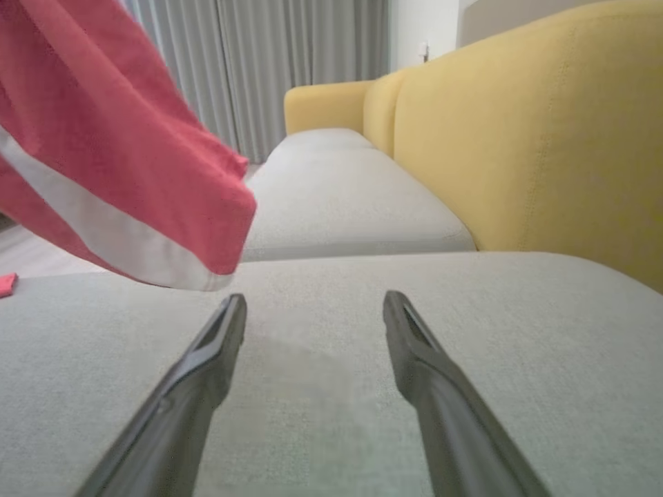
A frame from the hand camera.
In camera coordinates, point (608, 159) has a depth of 20.0 in.
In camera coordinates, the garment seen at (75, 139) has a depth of 7.6 in.
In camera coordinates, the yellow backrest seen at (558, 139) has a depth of 20.1 in.
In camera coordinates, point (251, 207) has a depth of 8.2 in.
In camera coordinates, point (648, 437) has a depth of 7.8 in.
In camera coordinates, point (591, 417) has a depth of 8.3 in.
